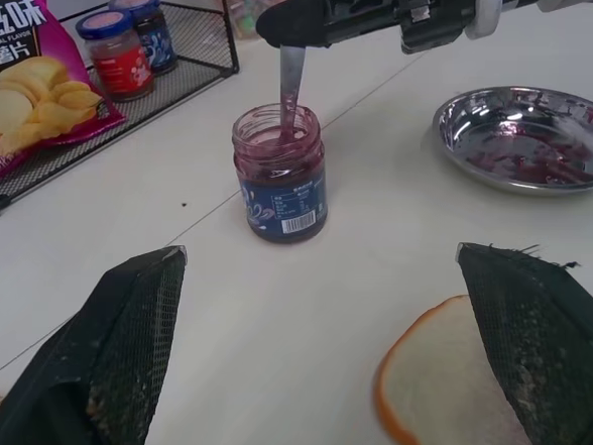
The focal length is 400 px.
estimated depth of the jam located at (281,176)	23.4 cm
camera depth of the spoon located at (290,91)	23.5 cm
3D dist the spoon located at (290,91) to the jam located at (281,176)	5.1 cm
